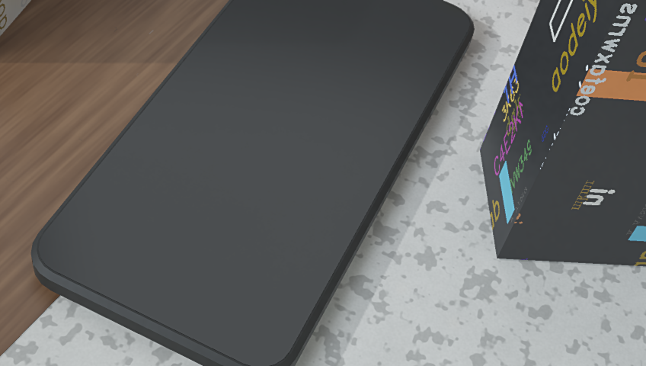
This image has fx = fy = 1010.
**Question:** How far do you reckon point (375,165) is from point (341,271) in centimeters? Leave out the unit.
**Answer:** 3.6

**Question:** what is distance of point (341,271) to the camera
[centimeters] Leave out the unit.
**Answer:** 26.2

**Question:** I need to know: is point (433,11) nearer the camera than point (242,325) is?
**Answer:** No.

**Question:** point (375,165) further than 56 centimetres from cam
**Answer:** No.

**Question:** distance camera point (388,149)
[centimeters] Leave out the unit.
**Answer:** 28.8

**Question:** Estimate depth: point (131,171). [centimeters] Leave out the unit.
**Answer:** 27.1

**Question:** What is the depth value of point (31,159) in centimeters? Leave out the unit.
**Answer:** 27.9

